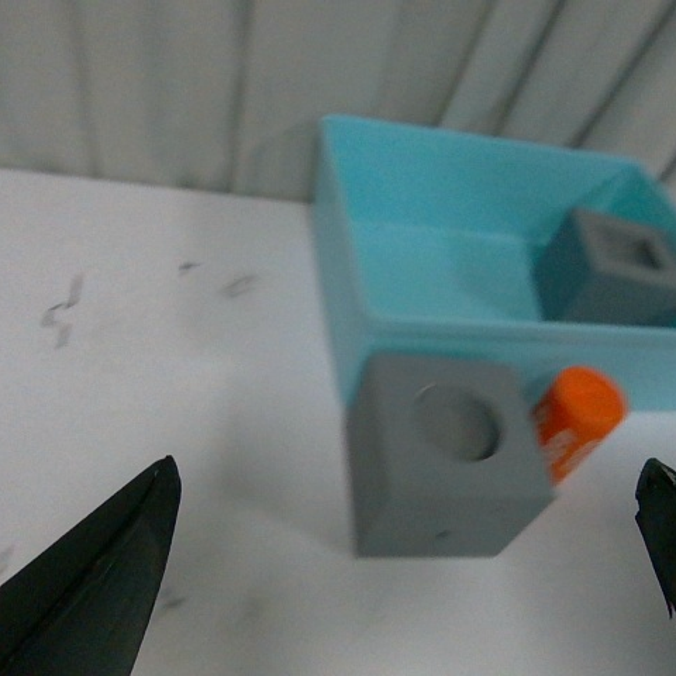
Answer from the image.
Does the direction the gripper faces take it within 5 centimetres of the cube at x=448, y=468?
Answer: no
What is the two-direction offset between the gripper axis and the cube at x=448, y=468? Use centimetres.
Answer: 4.3 centimetres right and 12.6 centimetres down
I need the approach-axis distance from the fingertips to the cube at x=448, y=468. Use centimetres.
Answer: roughly 13.7 centimetres
